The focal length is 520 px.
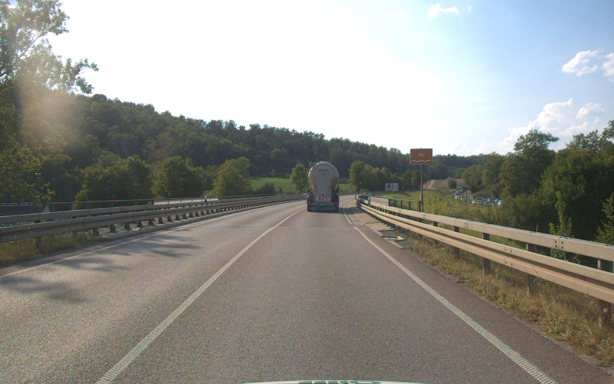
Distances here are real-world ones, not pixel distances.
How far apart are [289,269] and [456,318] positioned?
170 inches

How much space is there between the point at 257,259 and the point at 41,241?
5.68 metres

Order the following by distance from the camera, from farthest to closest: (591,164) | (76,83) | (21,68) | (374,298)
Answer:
(591,164) > (76,83) > (21,68) > (374,298)

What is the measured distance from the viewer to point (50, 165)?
37994mm

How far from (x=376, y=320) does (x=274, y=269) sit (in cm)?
414

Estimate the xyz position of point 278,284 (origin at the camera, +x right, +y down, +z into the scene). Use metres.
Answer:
(-0.55, 1.48, 8.42)

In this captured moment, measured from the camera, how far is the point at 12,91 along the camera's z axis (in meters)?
29.8

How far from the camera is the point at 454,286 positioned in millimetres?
8495

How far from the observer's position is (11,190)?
35296 millimetres

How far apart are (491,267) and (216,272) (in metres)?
5.27

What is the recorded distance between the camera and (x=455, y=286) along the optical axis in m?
8.38

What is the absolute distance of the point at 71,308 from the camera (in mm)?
6522

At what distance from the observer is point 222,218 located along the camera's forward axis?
1086 inches

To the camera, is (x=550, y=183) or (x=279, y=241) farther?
(x=550, y=183)

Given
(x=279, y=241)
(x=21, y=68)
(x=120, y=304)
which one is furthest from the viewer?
(x=21, y=68)

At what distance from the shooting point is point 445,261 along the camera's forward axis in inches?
432

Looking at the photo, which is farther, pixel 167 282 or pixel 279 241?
pixel 279 241

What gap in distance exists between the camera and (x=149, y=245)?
46.2 ft

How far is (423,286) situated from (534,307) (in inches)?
81.3

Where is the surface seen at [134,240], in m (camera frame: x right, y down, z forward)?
(-5.32, 1.46, 15.43)

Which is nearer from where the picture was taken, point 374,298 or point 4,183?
point 374,298

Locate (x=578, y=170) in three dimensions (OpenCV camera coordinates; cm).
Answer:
(2423, -164, 4695)

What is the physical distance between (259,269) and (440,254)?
4.06 meters
